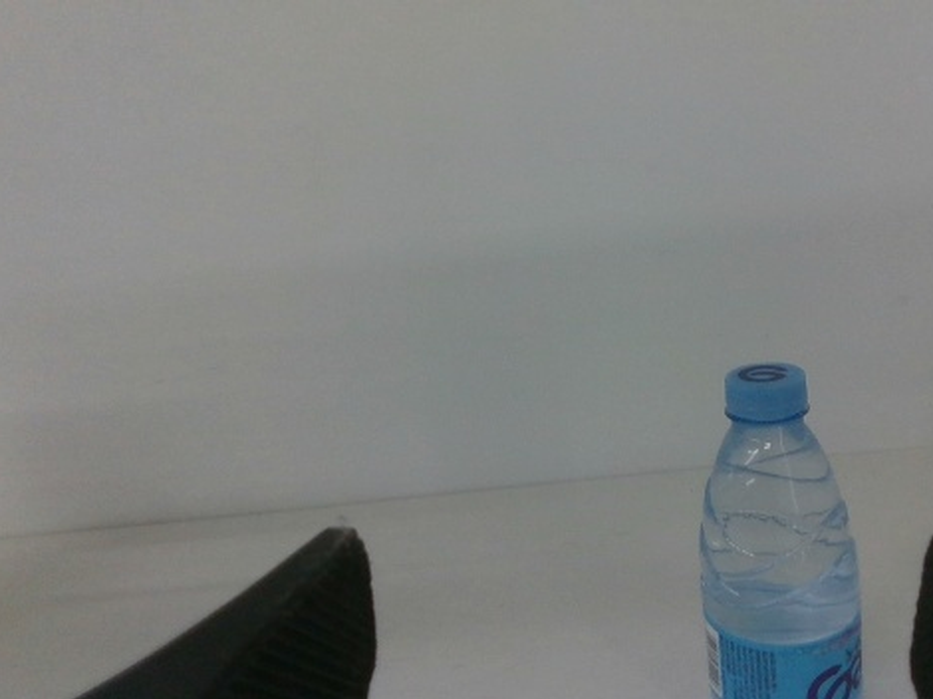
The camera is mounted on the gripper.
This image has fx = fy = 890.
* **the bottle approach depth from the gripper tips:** 20 centimeters.
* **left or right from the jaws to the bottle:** Right.
